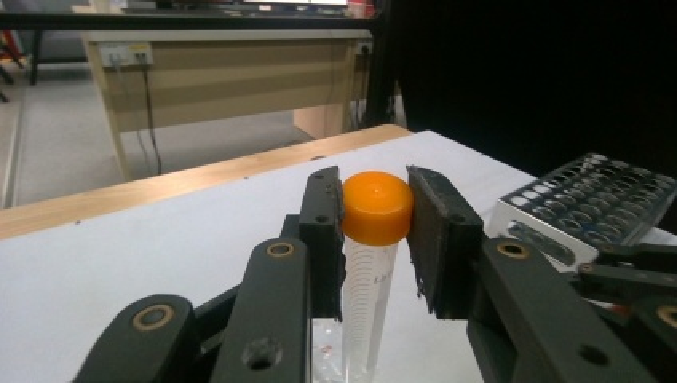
Please determine how far apart point (67,192) and point (513,171) are.
[1] 988 mm
[2] 1903 mm
[3] 3662 mm
[2] 1903 mm
Please determine how far apart point (47,48) and point (419,252) are.
[1] 1900 mm
[2] 4146 mm
[2] 4146 mm
Please determine how far apart point (494,169) and point (302,71) are.
[1] 1353 mm
[2] 790 mm
[1] 1353 mm
From the camera, how far is point (302,71)?
[1] 1723 mm
[2] 940 mm
[1] 1723 mm
Point (419,252) further away than point (513,171)?
[1] No
[2] Yes
[1] No
Looking at this photo, what's the depth of point (494,169)?
[1] 312 mm
[2] 573 mm
[2] 573 mm
Is the camera more than 5000 mm away from point (47,48)?
[1] No
[2] Yes
[1] No
Find the depth of point (67,192).
[1] 1129 mm
[2] 1637 mm
[3] 538 mm
[4] 779 mm
[2] 1637 mm
